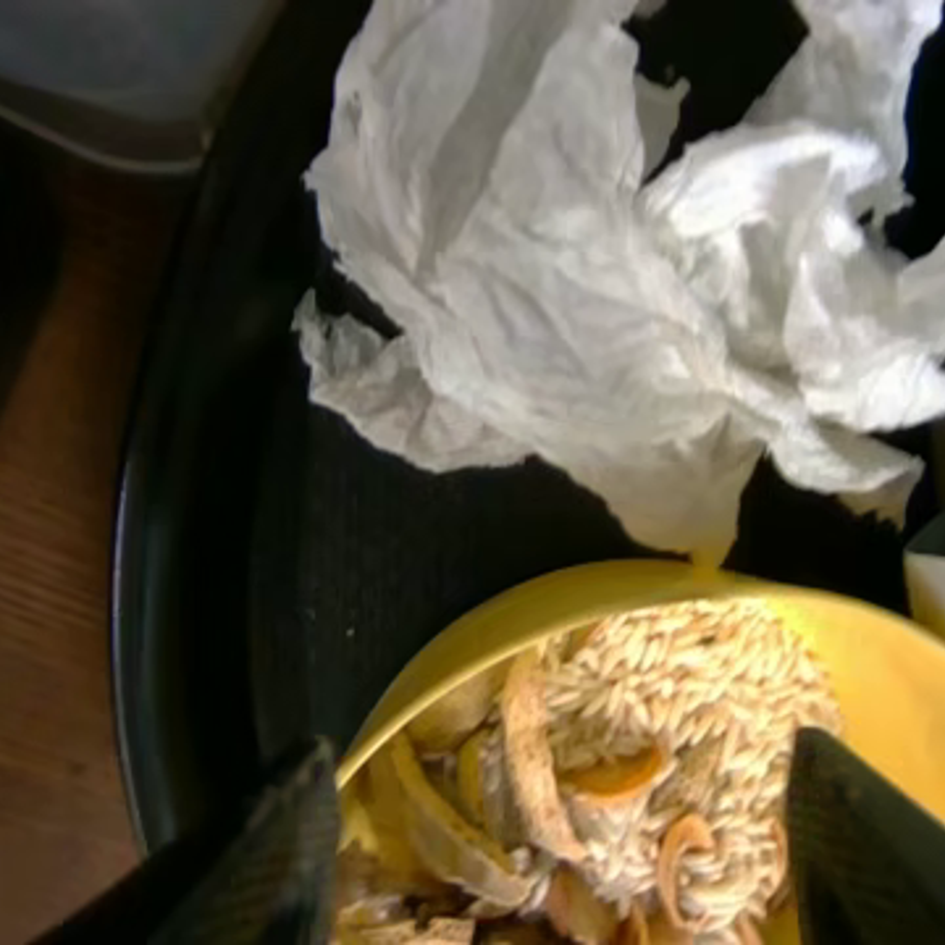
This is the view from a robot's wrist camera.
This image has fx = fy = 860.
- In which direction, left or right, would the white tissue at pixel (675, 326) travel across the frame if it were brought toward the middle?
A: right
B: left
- B
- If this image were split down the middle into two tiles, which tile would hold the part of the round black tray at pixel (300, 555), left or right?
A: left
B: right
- A
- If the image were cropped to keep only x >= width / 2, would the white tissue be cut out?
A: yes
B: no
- B
